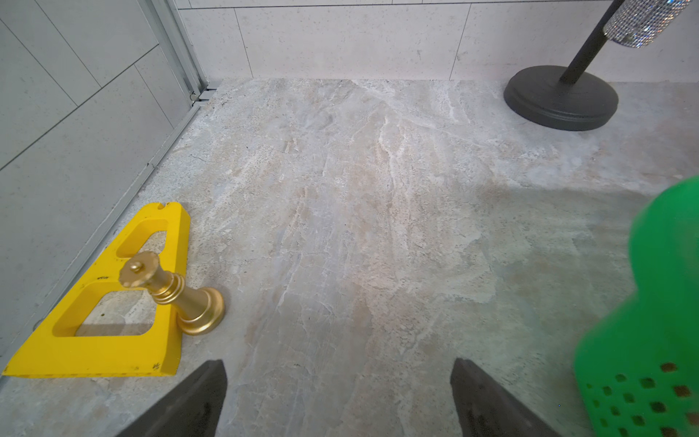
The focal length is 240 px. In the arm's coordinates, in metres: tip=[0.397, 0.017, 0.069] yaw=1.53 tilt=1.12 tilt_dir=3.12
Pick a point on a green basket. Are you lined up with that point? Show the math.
Green basket: pixel (624, 354)
Spot straight below the gripper: (343, 387)
Gap right in the image ≈ 0.123 m
Gap up in the image ≈ 0.006 m
Image right, in the arm's axes = (cos(yaw), sin(yaw)) = (cos(1.53), sin(1.53)) = (0.041, 0.999)
Image up, in the arm's axes = (-sin(yaw), cos(yaw)) = (-0.999, 0.041)
Move = gap right × image right + gap up × image up = 0.123 × (0.041, 0.999) + 0.006 × (-0.999, 0.041) = (-0.001, 0.123) m
New position = tip + move = (0.397, 0.017) + (-0.001, 0.123) = (0.396, 0.140) m
Length of the move = √((-0.001)² + 0.123²) = 0.123 m
Lined up (within 0.02 m)? 0.123 ≥ 0.02, so no
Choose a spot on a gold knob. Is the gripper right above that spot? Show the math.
Gold knob: pixel (200, 307)
Spot straight below the gripper: (343, 387)
Gap right in the image ≈ -0.090 m
Gap up in the image ≈ 0.039 m
Image right, in the arm's axes = (cos(yaw), sin(yaw)) = (cos(1.53), sin(1.53)) = (0.041, 0.999)
Image up, in the arm's axes = (-sin(yaw), cos(yaw)) = (-0.999, 0.041)
Move = gap right × image right + gap up × image up = -0.090 × (0.041, 0.999) + 0.039 × (-0.999, 0.041) = (-0.043, -0.088) m
New position = tip + move = (0.397, 0.017) + (-0.043, -0.088) = (0.354, -0.071) m
Length of the move = √((-0.043)² + (-0.088)²) = 0.098 m
Lined up (within 0.02 m)? 0.098 ≥ 0.02, so no
